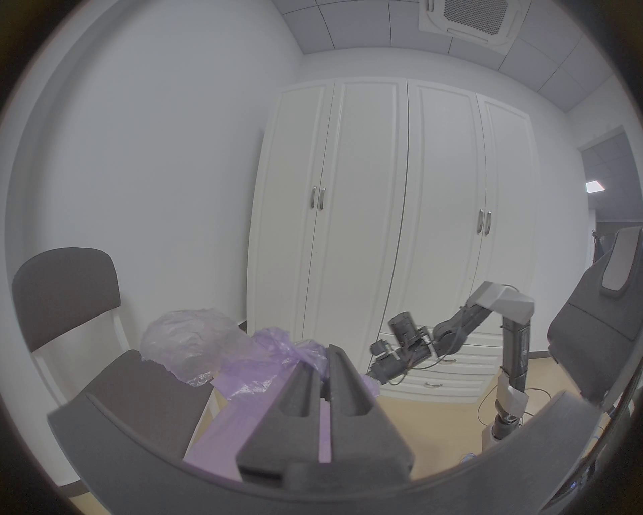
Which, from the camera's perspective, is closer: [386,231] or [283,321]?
[386,231]

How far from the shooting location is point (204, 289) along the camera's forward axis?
3.030 feet

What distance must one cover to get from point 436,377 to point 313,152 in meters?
1.367

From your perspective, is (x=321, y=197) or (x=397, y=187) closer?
(x=397, y=187)

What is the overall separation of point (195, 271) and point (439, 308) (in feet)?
4.207

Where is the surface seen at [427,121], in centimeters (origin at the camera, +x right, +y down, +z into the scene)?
(51.1, -65.0, 60.8)

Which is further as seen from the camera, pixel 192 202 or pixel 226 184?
pixel 226 184

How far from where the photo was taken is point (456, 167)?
0.605m

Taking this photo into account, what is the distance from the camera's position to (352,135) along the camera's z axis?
0.725 m

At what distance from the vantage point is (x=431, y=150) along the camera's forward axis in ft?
2.063

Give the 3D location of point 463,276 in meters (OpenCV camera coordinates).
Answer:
(0.655, 0.085, 0.652)

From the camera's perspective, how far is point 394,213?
71.7 centimetres

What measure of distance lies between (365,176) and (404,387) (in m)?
1.139

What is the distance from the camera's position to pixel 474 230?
616mm

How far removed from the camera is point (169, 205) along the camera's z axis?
63.3 centimetres

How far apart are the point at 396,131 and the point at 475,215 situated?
0.531 m

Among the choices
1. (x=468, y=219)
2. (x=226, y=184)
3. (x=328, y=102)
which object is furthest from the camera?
(x=226, y=184)

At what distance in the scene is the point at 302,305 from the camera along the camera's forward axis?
2.959ft

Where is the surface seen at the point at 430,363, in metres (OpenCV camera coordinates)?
(0.566, 0.545, 0.715)

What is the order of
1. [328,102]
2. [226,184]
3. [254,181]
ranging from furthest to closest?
[254,181] → [226,184] → [328,102]

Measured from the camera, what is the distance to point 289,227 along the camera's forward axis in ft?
2.871

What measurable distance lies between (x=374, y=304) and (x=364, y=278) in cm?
13.5

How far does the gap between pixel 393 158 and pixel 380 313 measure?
0.723 m
